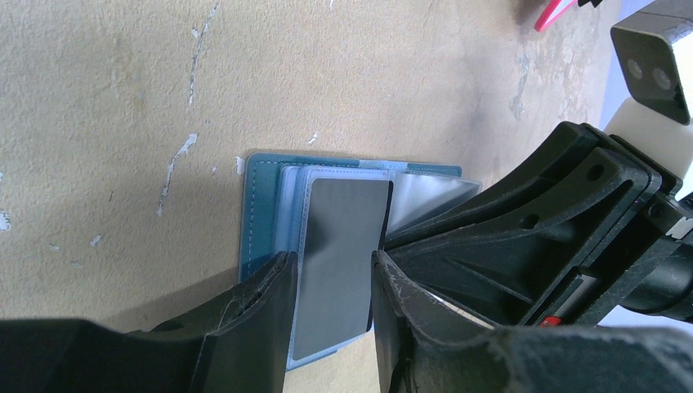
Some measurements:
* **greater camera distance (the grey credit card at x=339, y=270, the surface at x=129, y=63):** The grey credit card at x=339, y=270.
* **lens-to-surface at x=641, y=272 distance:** 5.8 inches.
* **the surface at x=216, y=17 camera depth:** 4.7 inches.
